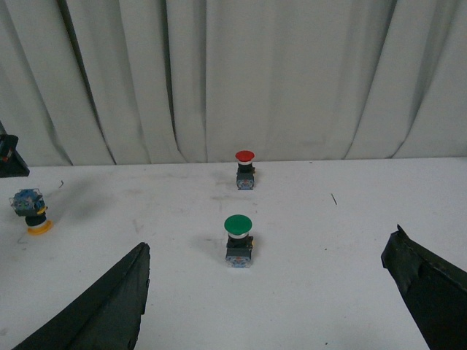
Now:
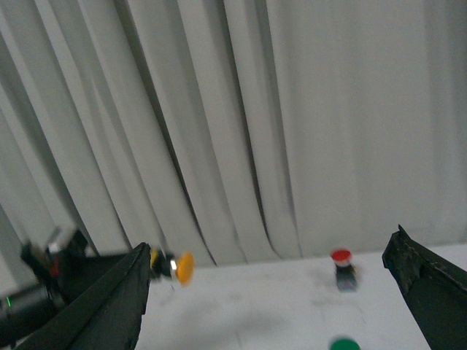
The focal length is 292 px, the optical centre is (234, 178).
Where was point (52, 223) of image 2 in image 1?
out of view
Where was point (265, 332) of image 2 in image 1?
[164, 221]
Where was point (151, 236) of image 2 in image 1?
[36, 122]
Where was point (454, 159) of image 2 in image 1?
[354, 79]
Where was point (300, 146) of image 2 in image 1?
[222, 37]
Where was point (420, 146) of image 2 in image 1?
[331, 61]
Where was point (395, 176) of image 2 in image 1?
[304, 87]
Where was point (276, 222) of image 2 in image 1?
[186, 121]
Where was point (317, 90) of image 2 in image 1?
out of view
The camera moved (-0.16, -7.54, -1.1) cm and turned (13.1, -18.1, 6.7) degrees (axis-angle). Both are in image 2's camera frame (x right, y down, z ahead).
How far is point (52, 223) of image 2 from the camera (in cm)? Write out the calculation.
In image 1: out of view, so can't triangulate
Estimated depth ~ 80.3 cm
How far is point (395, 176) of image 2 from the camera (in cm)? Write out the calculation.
In image 1: (304, 87)
Lens distortion: small
Corrected for the turn = (304, 87) rotated by (-13.1, 18.1, -6.7) degrees = (398, 136)
Disparity in y = 136 - 176 = -40 px
Pixels from centre = 136 - 178 = -42 px
Depth = (focal length * move down - pixels from centre * move ahead) / disparity = (292 * (-7.54) - (-42) * (-1.1)) / (-40) = (-2201.68 - 46.2) / (-40) = -2247.88 / (-40) = 56.2 cm
